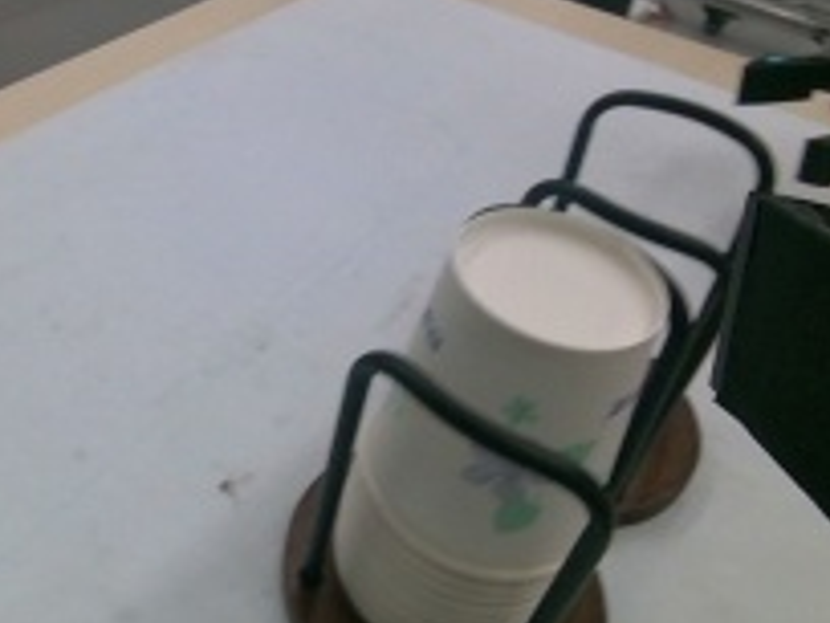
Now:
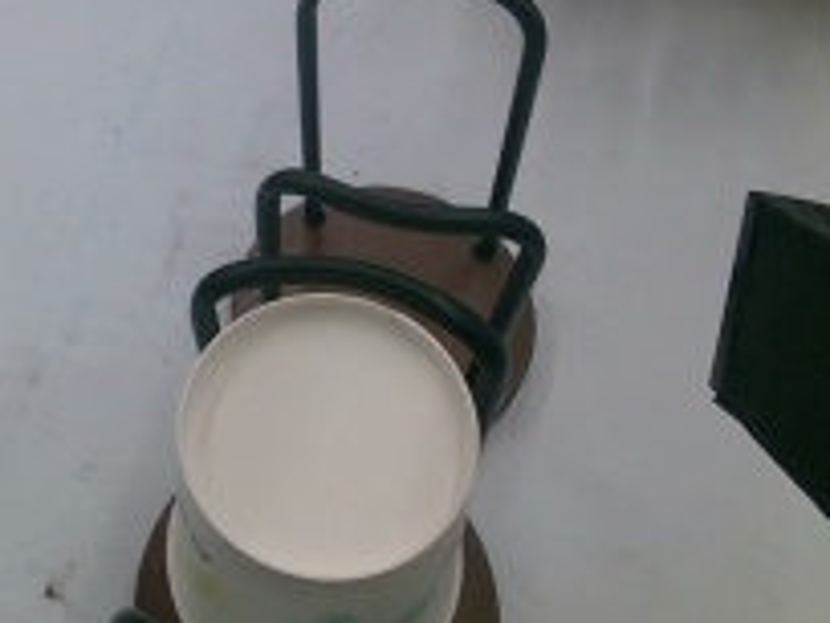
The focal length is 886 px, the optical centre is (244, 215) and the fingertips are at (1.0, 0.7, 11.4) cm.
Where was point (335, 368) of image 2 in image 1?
[563, 265]
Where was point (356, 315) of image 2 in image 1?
[587, 240]
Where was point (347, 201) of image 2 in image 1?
[594, 203]
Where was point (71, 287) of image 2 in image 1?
[310, 300]
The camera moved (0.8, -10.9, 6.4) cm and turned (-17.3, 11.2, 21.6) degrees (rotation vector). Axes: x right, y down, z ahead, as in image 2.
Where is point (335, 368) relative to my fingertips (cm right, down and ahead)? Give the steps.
Match in image 1: (563, 265)
Lens distortion: small
Corrected for the turn = (563, 265) rotated by (17.3, -11.2, -21.6) degrees = (336, -88)
Disparity in y = -88 − 368 = -456 px
Pixels from centre = -88 − 215 = -303 px
Depth = (focal length × move down − pixels from centre × move ahead) ÷ disparity = (886 × (-10.9) − (-303) × 6.4) ÷ (-456) = (-9657.4 − (-1939.2)) ÷ (-456) = -7718.2 ÷ (-456) = 16.9 cm
Right of the camera = (x − centre x) × depth ÷ focal length = (335 − 244) × 16.9 ÷ 886 = 1.7 cm
Down from the camera = (y − centre y) × depth ÷ focal length = (368 − 215) × 16.9 ÷ 886 = 2.9 cm
Offset = (right, down, depth) − fingertips = (1.7, 2.9, 16.9) − (1.0, 0.7, 11.4) = (0.7, 2.2, 5.5) cm
Would the fingertips close on that exact spot? no
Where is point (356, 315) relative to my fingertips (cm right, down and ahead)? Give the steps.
Match in image 1: (587, 240)
Lens distortion: small
Corrected for the turn = (587, 240) rotated by (17.3, -11.2, -21.6) degrees = (351, -121)
Disparity in y = -121 − 315 = -436 px
Pixels from centre = -121 − 215 = -336 px
Depth = (focal length × move down − pixels from centre × move ahead) ÷ disparity = (886 × (-10.9) − (-336) × 6.4) ÷ (-436) = (-9657.4 − (-2150.4)) ÷ (-436) = -7507 ÷ (-436) = 17.2 cm
Right of the camera = (x − centre x) × depth ÷ focal length = (356 − 244) × 17.2 ÷ 886 = 2.2 cm
Down from the camera = (y − centre y) × depth ÷ focal length = (315 − 215) × 17.2 ÷ 886 = 1.9 cm
Offset = (right, down, depth) − fingertips = (2.2, 1.9, 17.2) − (1.0, 0.7, 11.4) = (1.2, 1.2, 5.8) cm
Would the fingertips close on that exact spot? no
